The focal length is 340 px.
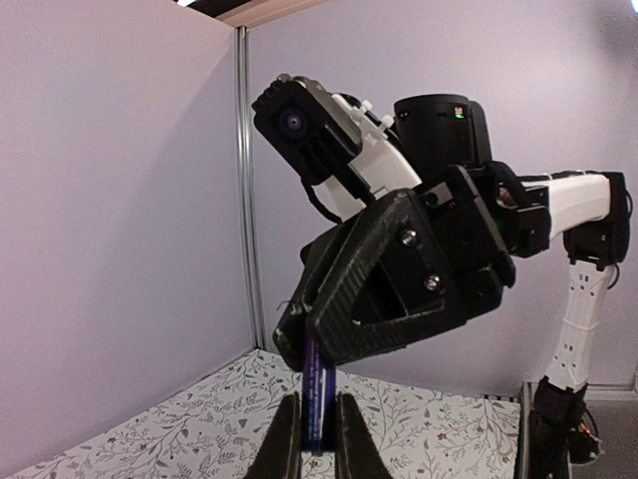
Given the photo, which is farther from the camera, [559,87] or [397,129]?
[559,87]

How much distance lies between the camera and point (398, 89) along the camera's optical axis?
684 mm

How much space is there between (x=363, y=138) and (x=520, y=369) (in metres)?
0.73

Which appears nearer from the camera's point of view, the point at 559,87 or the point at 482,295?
the point at 482,295

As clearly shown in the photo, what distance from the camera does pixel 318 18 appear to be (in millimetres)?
743

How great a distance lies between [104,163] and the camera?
0.56m

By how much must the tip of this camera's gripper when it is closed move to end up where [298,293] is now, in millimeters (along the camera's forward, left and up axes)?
(29, 7, 30)

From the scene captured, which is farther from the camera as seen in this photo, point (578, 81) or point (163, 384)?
point (163, 384)

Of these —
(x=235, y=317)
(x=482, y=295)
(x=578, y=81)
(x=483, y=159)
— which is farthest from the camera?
(x=235, y=317)

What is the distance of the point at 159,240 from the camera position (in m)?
0.69

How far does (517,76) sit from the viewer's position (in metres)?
0.56

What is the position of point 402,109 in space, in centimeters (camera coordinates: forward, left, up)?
(22.0, -5.9, 8.7)

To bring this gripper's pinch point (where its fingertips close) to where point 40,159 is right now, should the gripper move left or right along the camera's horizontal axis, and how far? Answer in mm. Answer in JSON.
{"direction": "left", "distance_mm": 481}

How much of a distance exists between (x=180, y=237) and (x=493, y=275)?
727mm

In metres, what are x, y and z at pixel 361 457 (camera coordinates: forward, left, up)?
(0.061, -0.009, -0.047)

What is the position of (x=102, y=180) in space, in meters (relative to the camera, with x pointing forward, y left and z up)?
(0.564, 0.415, 0.106)

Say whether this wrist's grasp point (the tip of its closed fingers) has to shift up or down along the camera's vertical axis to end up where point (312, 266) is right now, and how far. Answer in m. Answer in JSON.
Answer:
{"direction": "up", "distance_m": 0.039}

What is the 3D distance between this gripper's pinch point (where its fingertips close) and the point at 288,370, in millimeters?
770

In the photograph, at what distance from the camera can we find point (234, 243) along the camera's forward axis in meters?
0.91

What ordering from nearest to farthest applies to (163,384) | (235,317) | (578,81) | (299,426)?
(299,426) → (578,81) → (163,384) → (235,317)

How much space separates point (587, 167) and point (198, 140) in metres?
0.87

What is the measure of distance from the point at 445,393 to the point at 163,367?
63.2 centimetres

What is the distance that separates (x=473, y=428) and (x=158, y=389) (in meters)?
0.67

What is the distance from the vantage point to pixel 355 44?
71.1 cm

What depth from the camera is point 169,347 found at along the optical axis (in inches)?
27.80

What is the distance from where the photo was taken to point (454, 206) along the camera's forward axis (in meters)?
0.15

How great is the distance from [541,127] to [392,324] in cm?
65.4
